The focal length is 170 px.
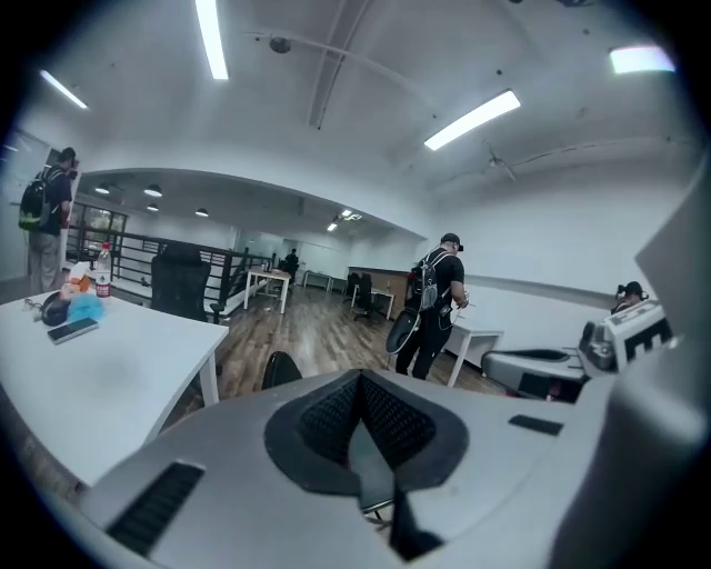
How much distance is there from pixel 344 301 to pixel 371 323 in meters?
2.285

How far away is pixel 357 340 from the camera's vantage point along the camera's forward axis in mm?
2807

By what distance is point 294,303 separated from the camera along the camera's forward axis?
424.8 centimetres

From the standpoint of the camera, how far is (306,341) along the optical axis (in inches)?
90.94

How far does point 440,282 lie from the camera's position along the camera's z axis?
1412 millimetres

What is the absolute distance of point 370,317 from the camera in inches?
183.39

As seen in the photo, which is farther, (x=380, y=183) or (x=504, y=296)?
(x=380, y=183)

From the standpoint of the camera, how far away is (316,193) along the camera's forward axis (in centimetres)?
256.9

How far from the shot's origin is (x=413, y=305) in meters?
1.582

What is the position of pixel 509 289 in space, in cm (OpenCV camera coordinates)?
(234.0, 3.2, 210.5)

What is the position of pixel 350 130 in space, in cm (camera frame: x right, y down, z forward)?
(-14.2, -267.5, 224.7)

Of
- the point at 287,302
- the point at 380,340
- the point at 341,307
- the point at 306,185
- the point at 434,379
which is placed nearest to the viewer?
the point at 434,379

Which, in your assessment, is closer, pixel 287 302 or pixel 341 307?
pixel 287 302

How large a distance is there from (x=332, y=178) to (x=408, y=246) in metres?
2.722

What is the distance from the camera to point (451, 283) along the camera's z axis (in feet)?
4.469

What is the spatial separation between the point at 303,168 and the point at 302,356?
2908 mm

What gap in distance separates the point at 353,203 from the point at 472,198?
2326 millimetres

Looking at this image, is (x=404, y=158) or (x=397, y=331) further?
(x=404, y=158)

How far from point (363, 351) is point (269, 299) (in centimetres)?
296.0

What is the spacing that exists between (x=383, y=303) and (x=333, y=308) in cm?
147.2

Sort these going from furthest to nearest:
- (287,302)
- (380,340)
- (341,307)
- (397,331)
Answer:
(341,307) → (287,302) → (380,340) → (397,331)

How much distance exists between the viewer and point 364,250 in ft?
19.314

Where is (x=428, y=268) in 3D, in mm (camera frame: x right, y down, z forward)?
(615, -169, 1422)
